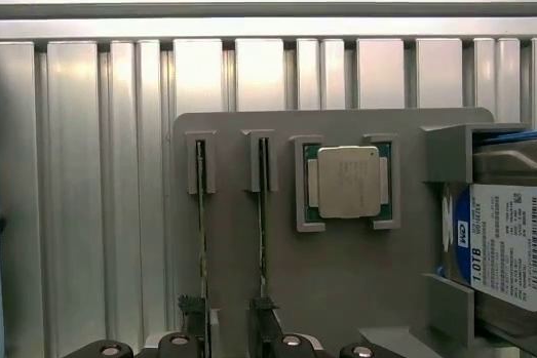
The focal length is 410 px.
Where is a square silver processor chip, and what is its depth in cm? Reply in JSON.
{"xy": [349, 168], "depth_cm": 24.2}
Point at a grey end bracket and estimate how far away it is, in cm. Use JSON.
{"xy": [207, 137], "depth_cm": 23.0}
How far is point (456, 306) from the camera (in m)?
0.233
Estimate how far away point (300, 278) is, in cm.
25.6
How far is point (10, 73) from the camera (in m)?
0.254
